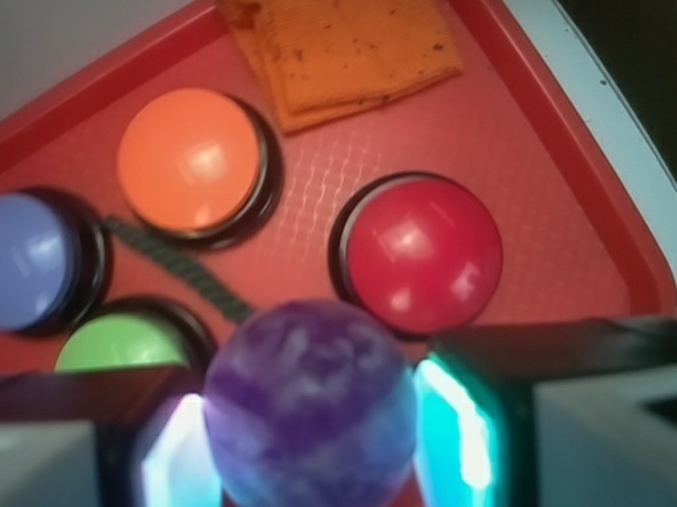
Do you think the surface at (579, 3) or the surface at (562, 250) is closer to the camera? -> surface at (562, 250)
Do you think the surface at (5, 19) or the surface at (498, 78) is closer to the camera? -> surface at (5, 19)
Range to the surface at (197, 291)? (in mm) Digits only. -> 243
